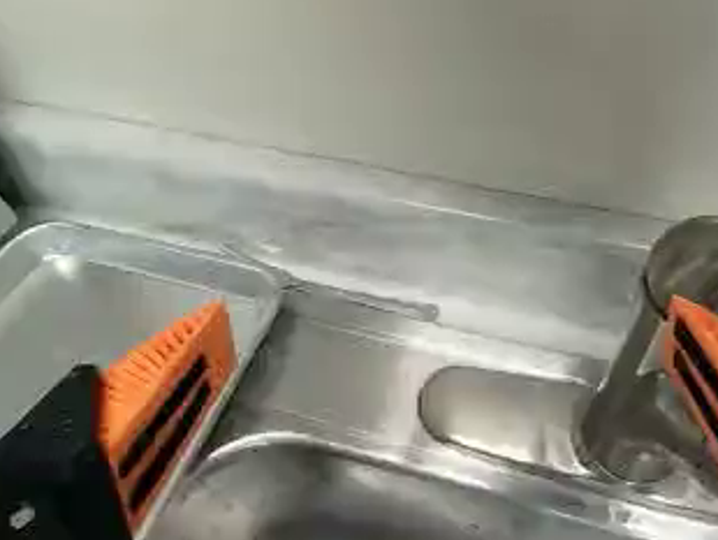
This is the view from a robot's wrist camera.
What's the depth of the spot at (353, 279) in this frame, in cm? 44.1 cm
Which has the lower depth value, the tray at (89, 311) or the spot at (313, 1)? The spot at (313, 1)
If I'm looking through this camera, how far away is the spot at (485, 98), in cm? 30.5 cm
What's the extra depth of the spot at (418, 283) beyond the spot at (487, 522), in cm? 5.7 cm
